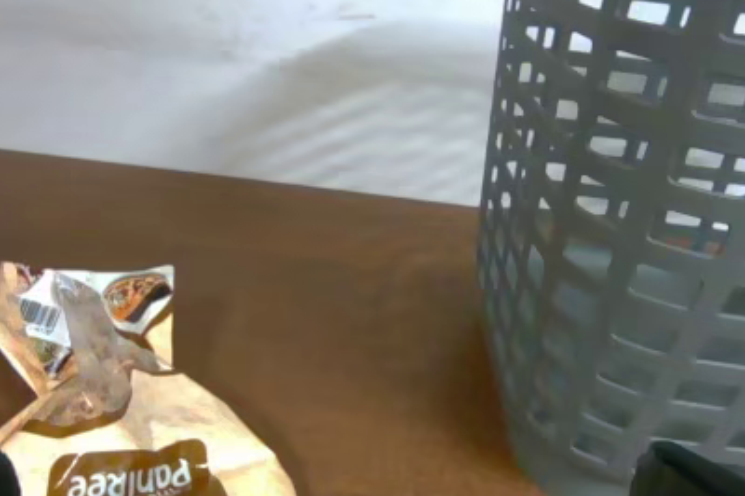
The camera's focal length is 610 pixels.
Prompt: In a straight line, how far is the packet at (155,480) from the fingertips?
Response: Roughly 0.181 m.

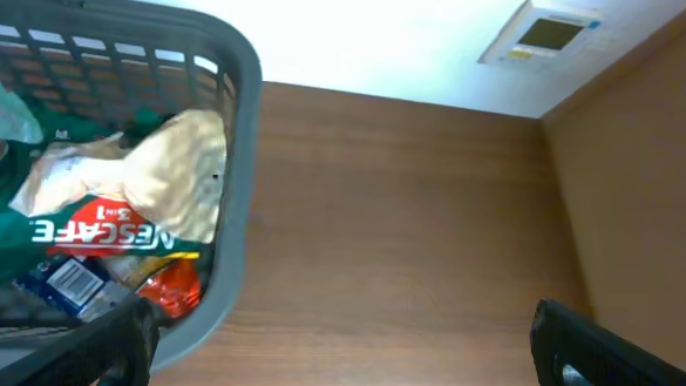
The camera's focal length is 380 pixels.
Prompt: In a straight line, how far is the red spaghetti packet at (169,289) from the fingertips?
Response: Roughly 0.408 m.

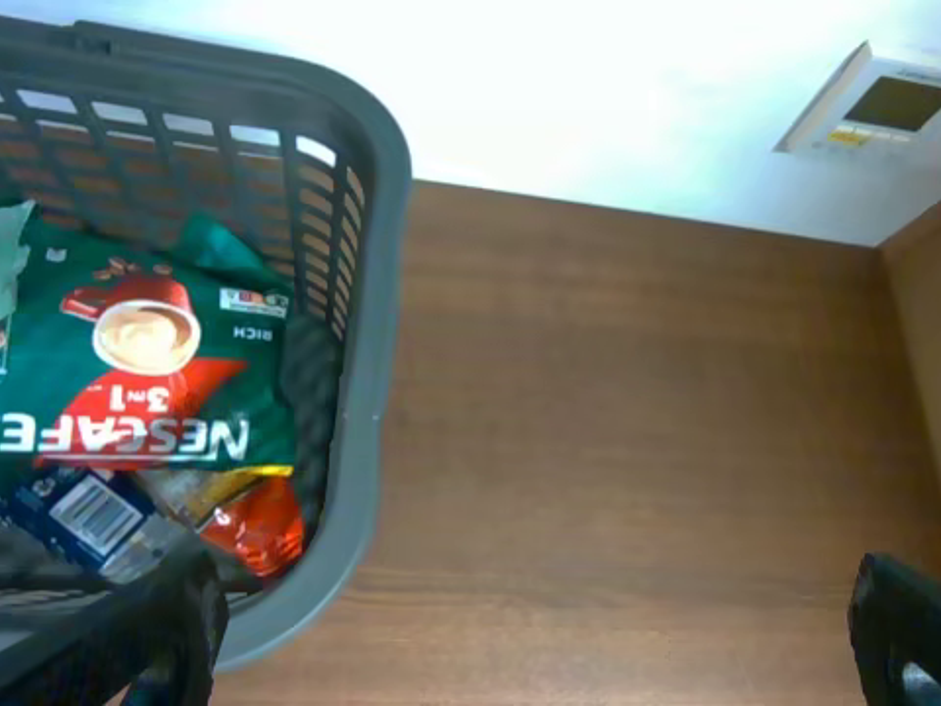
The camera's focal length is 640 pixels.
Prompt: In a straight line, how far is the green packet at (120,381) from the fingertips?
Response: Roughly 0.380 m.

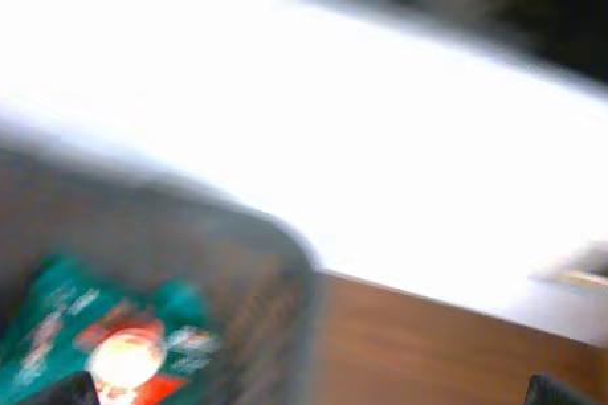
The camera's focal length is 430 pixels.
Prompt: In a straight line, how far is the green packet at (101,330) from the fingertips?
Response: Roughly 0.377 m.

